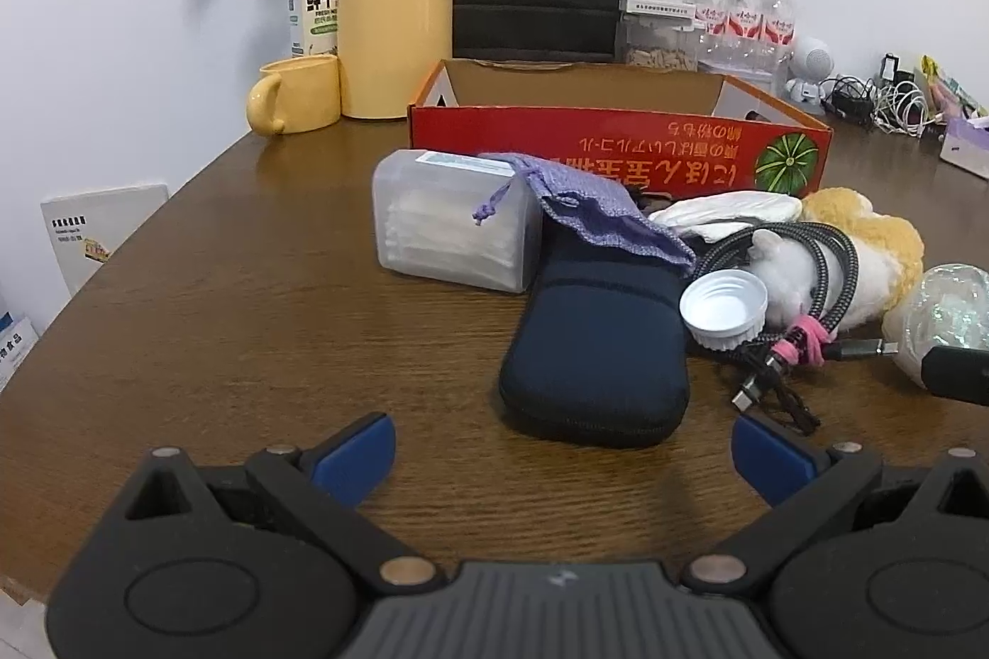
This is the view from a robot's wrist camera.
Input: Could you estimate how far the navy pouch is from the camera?
Output: 198 millimetres
Input: Is the navy pouch's width under 100 millimetres?
Output: yep
Input: Report the depth value at the red cardboard box.
Output: 367 millimetres
Input: What depth would a depth sensor at the camera report for the yellow mug?
Output: 508 millimetres
